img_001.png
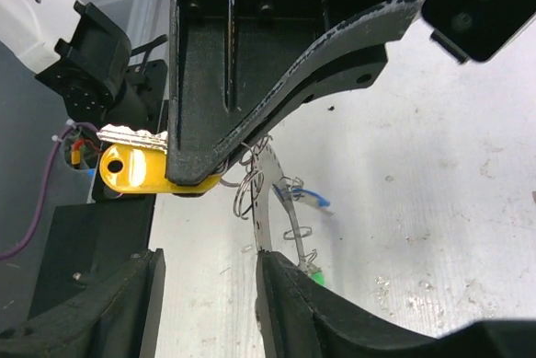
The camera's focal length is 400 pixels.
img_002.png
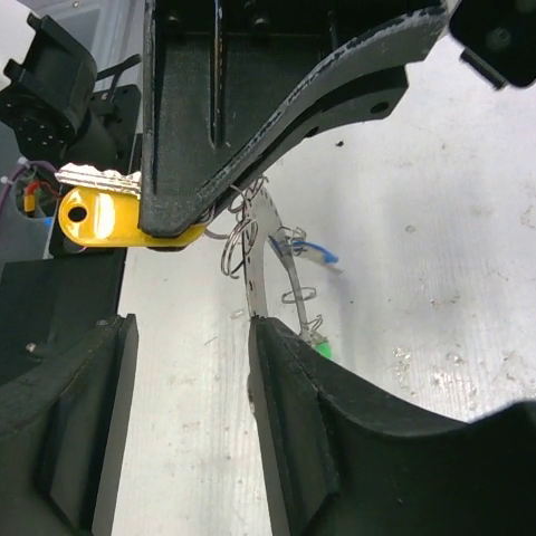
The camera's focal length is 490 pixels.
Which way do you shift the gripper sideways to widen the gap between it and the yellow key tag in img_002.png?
right

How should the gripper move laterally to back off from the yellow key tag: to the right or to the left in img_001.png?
right

